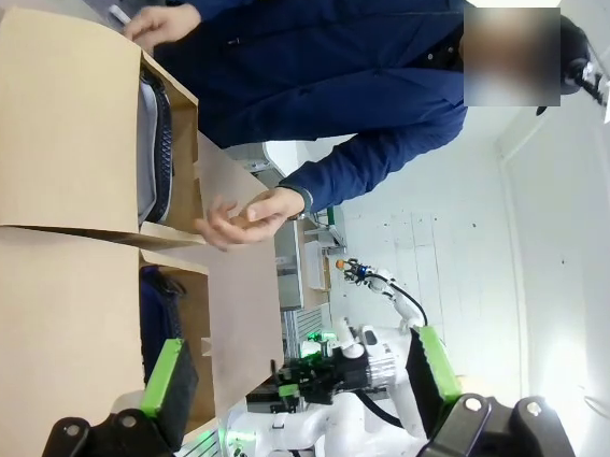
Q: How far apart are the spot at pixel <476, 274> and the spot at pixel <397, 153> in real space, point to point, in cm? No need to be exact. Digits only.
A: 317
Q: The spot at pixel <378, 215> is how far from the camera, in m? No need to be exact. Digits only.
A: 3.76
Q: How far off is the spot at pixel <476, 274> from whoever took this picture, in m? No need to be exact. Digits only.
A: 3.51
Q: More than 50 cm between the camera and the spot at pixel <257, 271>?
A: yes
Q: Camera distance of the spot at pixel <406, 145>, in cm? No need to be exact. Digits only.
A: 76
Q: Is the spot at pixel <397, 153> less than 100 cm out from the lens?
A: yes
